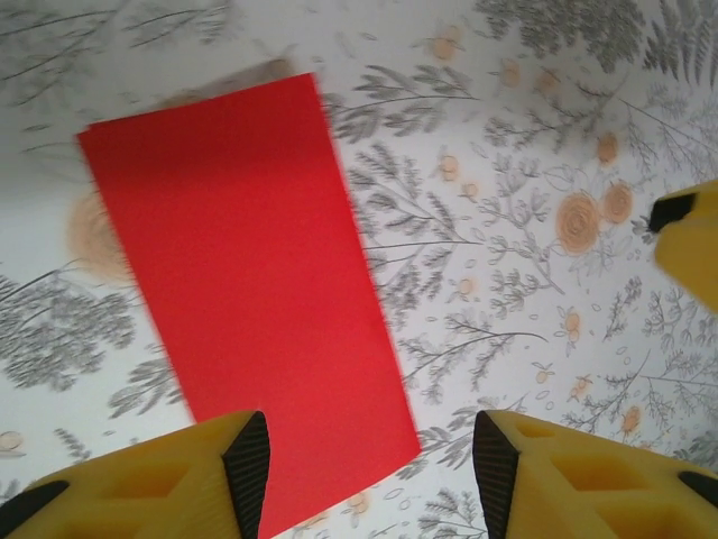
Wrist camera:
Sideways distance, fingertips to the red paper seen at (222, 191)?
Looks like 0.064 metres to the left.
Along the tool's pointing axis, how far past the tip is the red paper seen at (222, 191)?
That'd be 0.118 metres.
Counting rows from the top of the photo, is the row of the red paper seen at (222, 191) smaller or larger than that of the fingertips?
The row number is smaller for the red paper seen at (222, 191).
